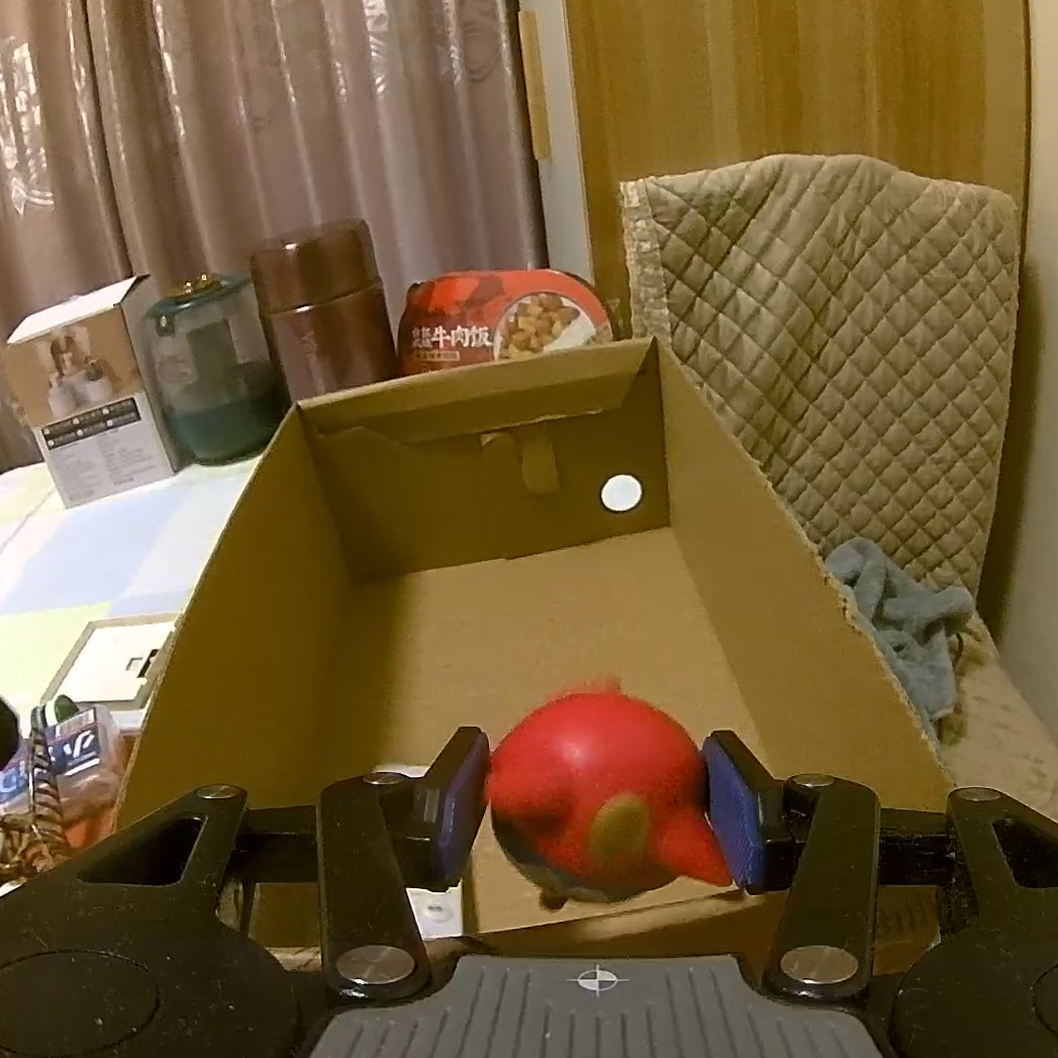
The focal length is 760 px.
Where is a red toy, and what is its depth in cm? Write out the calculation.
Pixel: (595, 785)
Edge pixels: (494, 823), (705, 773)
Apparent size = sqrt((705 - 494)^2 + (823 - 773)^2) = 217 px
Real size: about 3.7 cm
Depth = focal length * real size / apparent size = 760 * 3.7 / 217 = 13.0 cm
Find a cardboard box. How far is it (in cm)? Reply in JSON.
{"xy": [84, 402], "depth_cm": 57.2}
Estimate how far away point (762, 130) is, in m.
0.623
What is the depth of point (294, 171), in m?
1.260
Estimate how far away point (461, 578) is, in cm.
45.8
